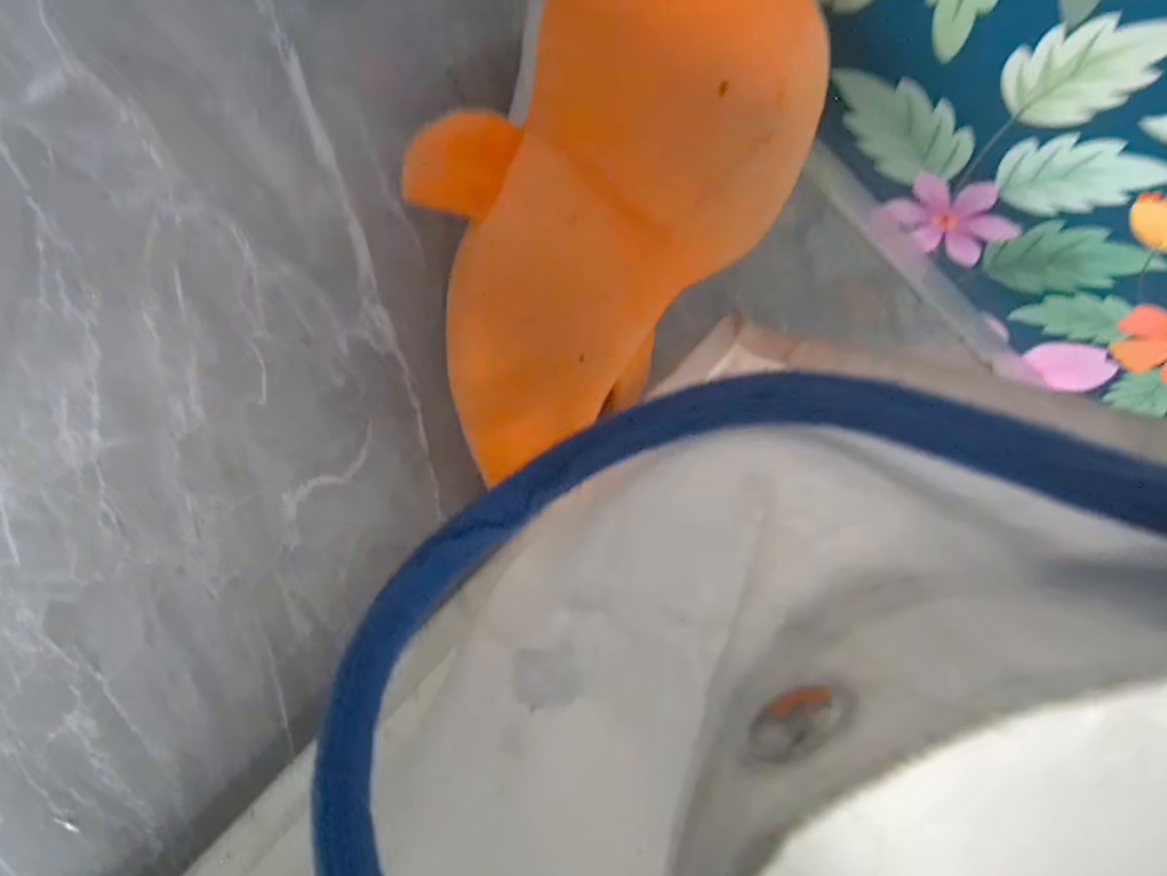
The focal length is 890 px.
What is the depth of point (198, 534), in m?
0.286
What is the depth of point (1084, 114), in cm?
39.2
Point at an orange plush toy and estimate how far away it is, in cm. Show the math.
Location: (630, 180)
Edge pixels: (497, 113), (714, 273)
Apparent size = √((714 − 497)² + (273 − 113)²) = 270 px
Physical size ≈ 8.7 cm
Depth = focal length × physical size ÷ apparent size = 890 × 8.7 ÷ 270 = 28.7 cm
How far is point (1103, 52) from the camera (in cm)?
36.7
